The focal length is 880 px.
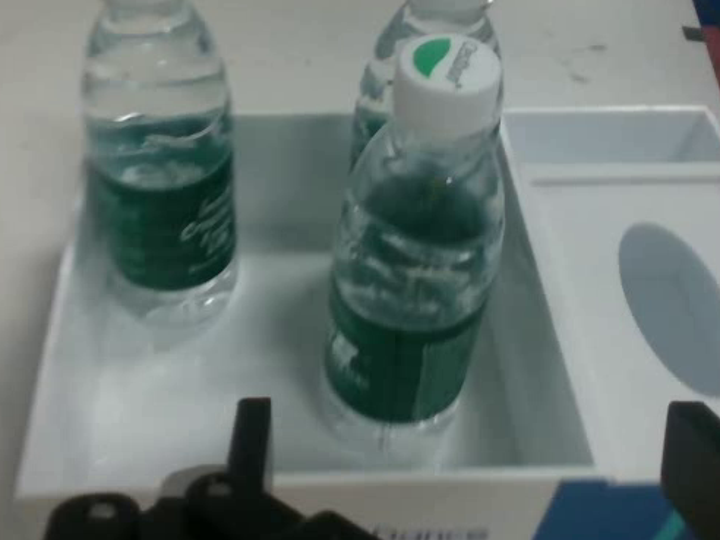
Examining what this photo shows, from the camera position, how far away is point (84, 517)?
0.383 feet

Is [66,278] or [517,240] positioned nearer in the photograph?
[66,278]

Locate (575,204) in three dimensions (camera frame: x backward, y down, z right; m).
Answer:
(-0.396, -0.029, 0.095)

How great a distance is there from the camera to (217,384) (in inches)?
15.98

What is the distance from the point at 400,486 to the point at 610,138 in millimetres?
232

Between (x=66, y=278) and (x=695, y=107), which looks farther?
(x=695, y=107)

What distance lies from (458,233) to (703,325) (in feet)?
0.41

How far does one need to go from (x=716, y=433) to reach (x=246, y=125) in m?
0.30

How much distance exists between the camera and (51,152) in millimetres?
505

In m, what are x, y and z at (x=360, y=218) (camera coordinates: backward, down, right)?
(-0.299, -0.017, 0.000)

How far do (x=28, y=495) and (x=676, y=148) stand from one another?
0.34 m

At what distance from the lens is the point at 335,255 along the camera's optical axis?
326 mm

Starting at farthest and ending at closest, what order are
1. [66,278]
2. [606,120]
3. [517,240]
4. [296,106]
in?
[296,106] → [606,120] → [517,240] → [66,278]

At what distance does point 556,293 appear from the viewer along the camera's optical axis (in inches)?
14.06

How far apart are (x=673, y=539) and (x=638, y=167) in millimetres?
163

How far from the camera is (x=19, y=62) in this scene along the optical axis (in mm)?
560

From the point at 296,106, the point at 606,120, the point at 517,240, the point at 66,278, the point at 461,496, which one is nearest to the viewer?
the point at 461,496

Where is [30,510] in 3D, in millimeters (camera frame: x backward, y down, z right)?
(-285, 78, -107)

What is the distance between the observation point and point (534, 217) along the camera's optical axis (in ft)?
1.26

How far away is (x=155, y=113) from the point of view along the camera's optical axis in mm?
333

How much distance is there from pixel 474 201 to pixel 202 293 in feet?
0.53

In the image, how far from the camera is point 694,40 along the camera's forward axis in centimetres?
63.5
